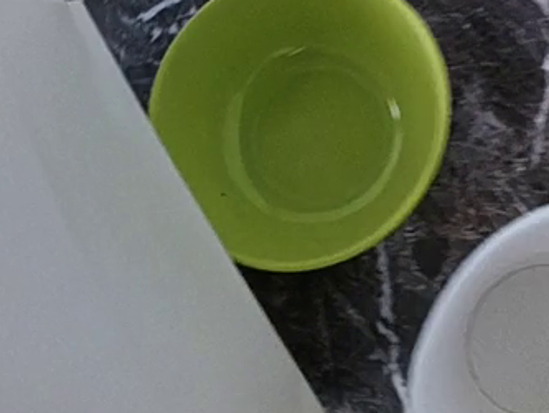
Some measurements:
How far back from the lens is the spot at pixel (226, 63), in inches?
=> It's about 9.0 in away.
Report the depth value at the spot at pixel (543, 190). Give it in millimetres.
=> 212 mm.
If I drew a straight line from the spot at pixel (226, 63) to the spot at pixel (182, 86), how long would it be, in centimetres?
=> About 2.2 cm, straight-line.
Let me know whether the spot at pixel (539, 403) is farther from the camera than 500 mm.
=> No
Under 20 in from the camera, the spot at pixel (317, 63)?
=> Yes
